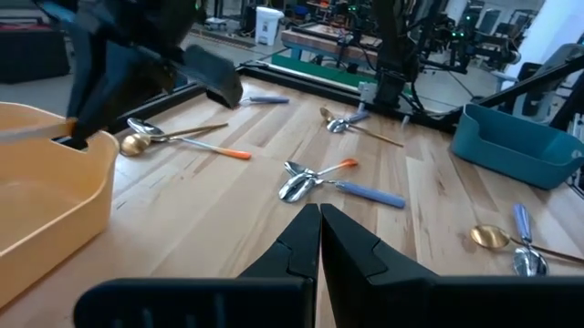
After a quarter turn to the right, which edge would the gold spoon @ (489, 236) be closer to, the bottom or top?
bottom
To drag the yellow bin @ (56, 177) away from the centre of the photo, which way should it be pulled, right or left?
left
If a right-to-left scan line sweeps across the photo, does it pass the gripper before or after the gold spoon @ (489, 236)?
after
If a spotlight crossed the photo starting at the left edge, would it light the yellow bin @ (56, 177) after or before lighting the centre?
before
